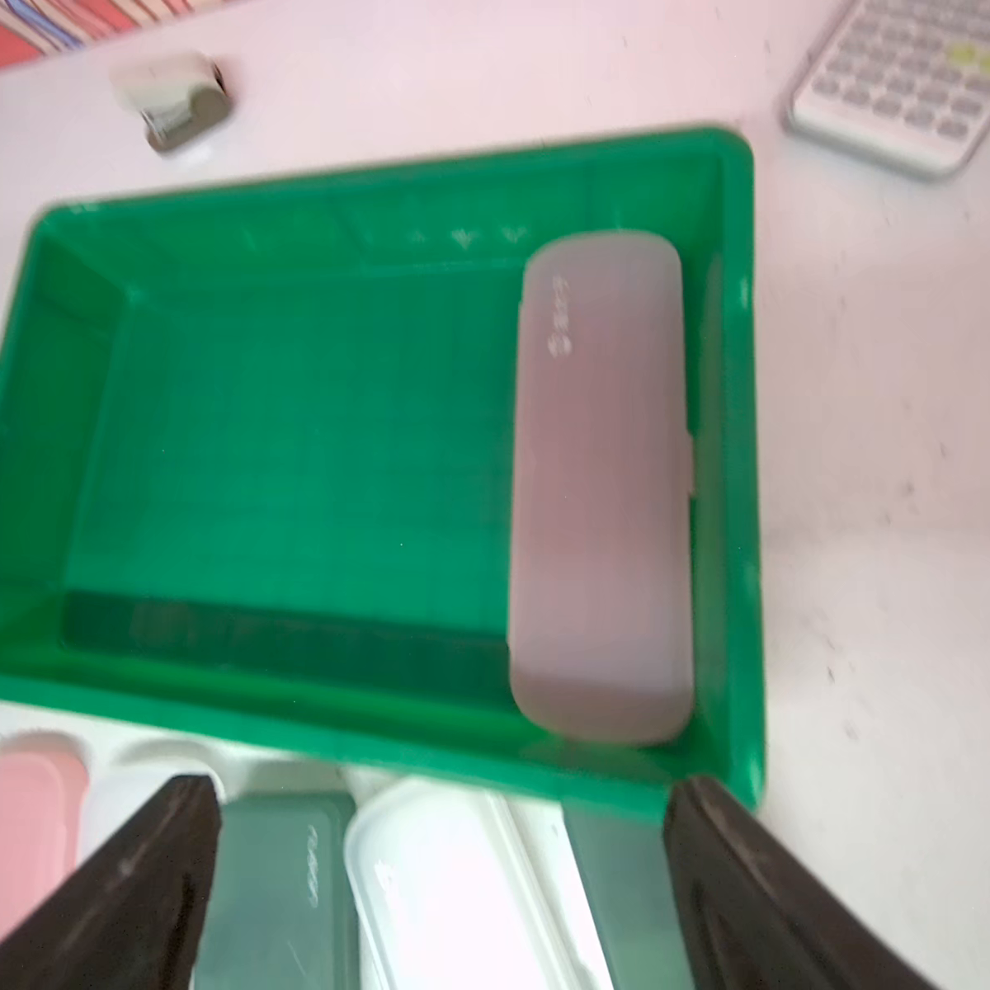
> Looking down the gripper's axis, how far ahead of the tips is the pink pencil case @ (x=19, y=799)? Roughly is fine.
13 centimeters ahead.
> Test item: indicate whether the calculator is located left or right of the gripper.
Right, I think.
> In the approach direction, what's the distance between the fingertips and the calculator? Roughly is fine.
26 centimeters more.
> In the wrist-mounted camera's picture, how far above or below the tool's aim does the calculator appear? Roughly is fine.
14 centimeters up.
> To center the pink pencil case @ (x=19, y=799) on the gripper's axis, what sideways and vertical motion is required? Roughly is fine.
It's 23 centimeters to the left and 17 centimeters down in the gripper's frame.
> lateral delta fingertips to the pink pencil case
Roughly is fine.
Just about 23 centimeters to the left.
